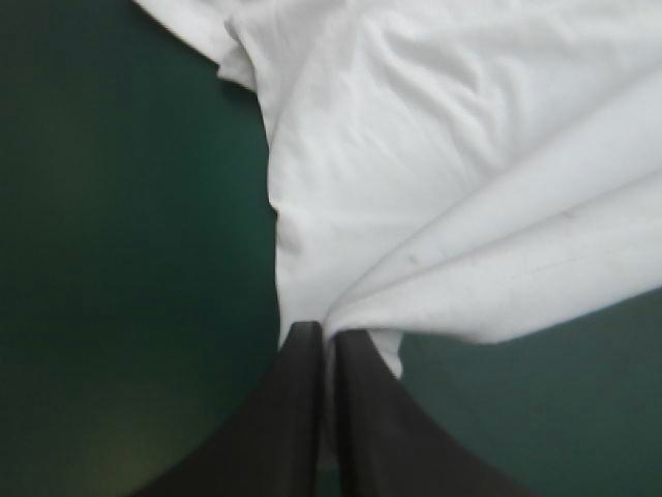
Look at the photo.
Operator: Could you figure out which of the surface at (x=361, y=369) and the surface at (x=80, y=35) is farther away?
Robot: the surface at (x=80, y=35)
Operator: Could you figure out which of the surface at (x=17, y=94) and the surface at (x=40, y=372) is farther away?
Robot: the surface at (x=17, y=94)
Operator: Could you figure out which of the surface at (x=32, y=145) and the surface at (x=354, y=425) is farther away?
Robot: the surface at (x=32, y=145)
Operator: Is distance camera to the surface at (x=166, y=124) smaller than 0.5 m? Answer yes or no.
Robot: yes
